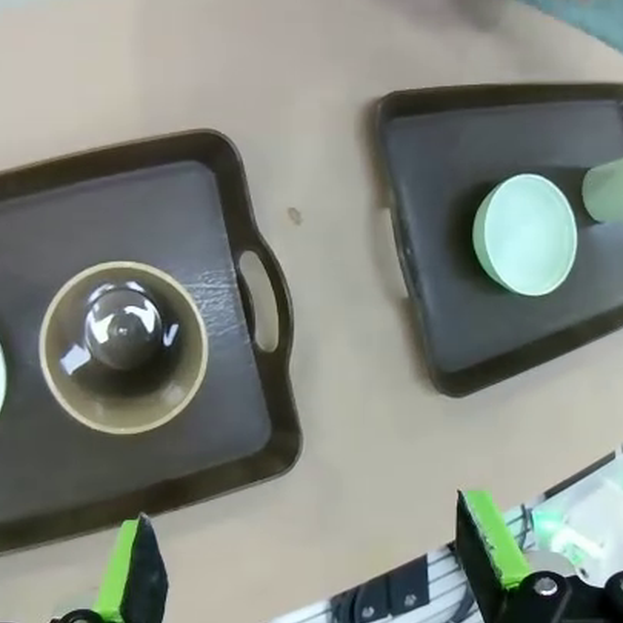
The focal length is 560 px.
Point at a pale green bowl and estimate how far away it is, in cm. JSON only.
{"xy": [525, 229], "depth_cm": 50.8}
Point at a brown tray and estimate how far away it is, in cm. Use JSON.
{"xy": [162, 202], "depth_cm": 42.2}
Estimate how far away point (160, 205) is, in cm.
42.2
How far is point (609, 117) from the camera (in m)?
0.616
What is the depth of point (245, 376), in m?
0.456
